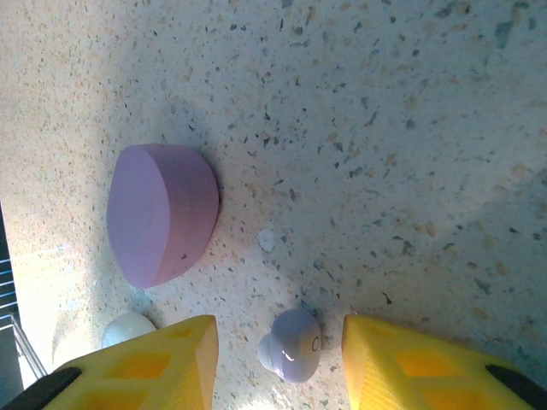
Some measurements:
(1) Can you measure pixel (357, 95) to the lilac earbud located at (291, 354)?
Solution: Roughly 7.2cm.
(2) What's the distance to pixel (440, 298) from the camera position?
Solution: Roughly 7.7cm.
(3) What distance is the lilac earbud located at (291, 354) from the camera at?
Solution: Roughly 9.4cm.
(4) What is the Euclidean distance between pixel (498, 357) and pixel (284, 160)?
Solution: Roughly 7.1cm.
(5) which one closer to camera, pixel (284, 160) or pixel (498, 357)?
Solution: Pixel (498, 357).
